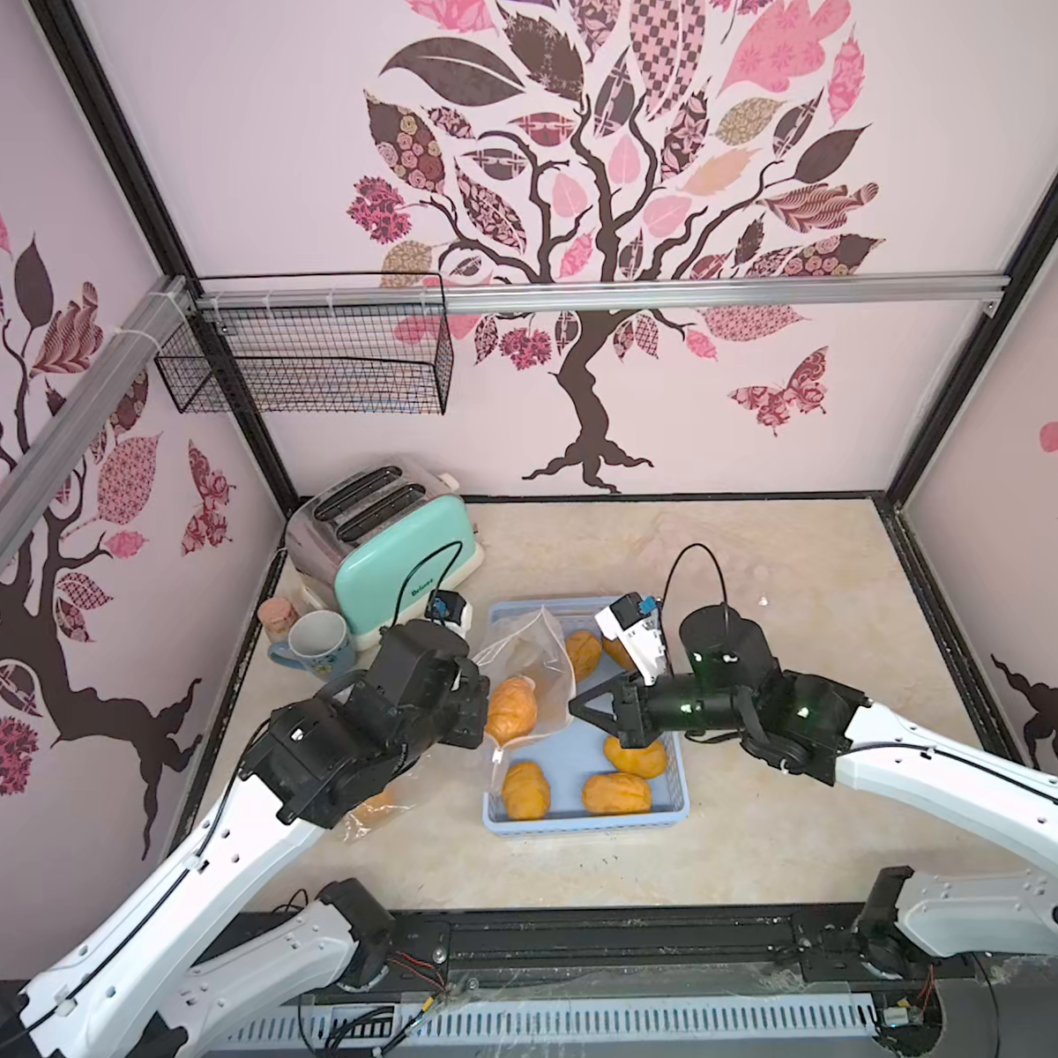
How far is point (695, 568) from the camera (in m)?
1.113
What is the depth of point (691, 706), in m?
0.610
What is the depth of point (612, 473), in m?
1.237
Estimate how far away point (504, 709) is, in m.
0.720
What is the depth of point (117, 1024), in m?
0.387
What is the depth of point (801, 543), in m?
1.173
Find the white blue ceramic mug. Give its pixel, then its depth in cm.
(317, 636), 94.4 cm
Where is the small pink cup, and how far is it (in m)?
(278, 614), 0.933 m
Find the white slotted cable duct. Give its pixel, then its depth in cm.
(304, 1022), 71.6 cm
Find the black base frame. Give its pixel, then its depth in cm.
(943, 1006), 72.0 cm
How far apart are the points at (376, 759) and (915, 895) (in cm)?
54.8
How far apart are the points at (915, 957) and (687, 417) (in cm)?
85.0
